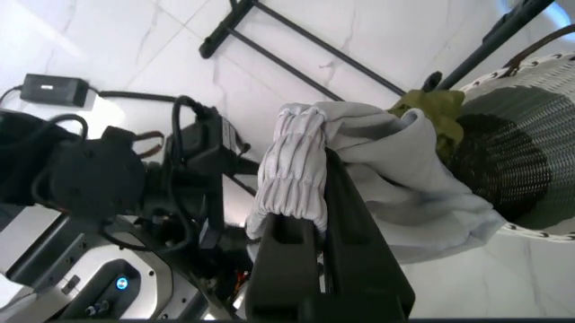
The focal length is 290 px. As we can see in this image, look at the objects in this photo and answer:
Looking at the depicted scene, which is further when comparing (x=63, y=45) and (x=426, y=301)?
(x=63, y=45)

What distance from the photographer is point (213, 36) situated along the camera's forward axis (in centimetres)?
102.1

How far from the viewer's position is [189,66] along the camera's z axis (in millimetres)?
1049

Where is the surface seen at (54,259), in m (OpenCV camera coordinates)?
(-0.349, 0.151, 0.435)

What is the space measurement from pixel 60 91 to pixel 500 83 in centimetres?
131.0

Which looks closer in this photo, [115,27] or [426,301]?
[426,301]

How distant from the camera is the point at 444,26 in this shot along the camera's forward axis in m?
1.029

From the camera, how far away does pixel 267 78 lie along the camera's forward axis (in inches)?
40.24

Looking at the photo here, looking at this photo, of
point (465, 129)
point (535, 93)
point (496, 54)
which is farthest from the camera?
point (496, 54)

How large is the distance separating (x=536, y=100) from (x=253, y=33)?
87.0 centimetres

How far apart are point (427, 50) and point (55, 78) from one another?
1.321 m

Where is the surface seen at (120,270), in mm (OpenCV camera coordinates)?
(-247, 166, 434)

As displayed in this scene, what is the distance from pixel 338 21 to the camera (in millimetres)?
1051

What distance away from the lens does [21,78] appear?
3.506 ft

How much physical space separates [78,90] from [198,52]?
1.453ft

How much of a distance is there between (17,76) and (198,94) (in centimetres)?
69.6

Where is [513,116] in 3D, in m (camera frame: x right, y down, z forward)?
(0.608, -0.118, 0.759)

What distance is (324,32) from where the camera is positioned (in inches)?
41.16

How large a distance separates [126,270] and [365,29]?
102.9cm

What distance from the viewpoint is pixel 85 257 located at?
16.94 inches

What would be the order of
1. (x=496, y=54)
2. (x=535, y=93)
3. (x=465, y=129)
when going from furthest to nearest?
(x=496, y=54)
(x=465, y=129)
(x=535, y=93)

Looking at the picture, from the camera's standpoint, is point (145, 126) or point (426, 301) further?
point (145, 126)

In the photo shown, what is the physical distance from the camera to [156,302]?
1.351 feet
